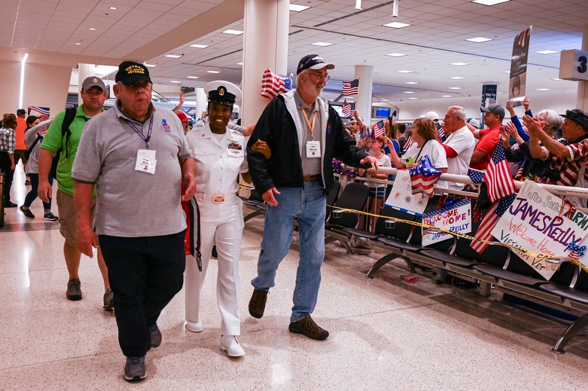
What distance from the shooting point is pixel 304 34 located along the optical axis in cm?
1374

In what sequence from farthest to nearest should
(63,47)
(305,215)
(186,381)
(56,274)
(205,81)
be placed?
(205,81)
(63,47)
(56,274)
(305,215)
(186,381)

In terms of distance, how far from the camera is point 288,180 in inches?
121

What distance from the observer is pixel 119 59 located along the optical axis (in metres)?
18.5

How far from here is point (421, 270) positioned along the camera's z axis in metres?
5.15

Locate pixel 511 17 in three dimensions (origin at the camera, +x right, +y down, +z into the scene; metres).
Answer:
(4.60, -3.77, 10.96)

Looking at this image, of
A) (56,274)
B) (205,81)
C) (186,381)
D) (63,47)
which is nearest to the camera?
(186,381)

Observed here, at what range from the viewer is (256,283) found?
334cm

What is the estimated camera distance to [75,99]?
115 ft

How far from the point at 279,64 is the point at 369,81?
11180mm

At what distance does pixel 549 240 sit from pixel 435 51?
42.1 feet

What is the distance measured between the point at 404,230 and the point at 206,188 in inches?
98.6

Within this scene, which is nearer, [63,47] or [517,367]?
[517,367]

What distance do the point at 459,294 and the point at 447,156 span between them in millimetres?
1433

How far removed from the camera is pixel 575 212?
136 inches

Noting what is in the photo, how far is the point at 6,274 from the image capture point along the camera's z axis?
4480 mm

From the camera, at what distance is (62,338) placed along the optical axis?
10.1 ft

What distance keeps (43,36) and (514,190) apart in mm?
14683

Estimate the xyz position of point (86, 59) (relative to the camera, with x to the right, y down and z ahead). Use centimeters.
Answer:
(-760, -499, 1897)

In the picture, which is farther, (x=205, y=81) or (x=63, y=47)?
(x=205, y=81)

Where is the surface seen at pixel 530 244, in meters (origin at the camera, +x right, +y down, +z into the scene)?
(1.69, 0.35, 3.70)

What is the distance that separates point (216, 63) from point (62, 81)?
741 centimetres

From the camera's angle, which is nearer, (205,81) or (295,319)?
(295,319)
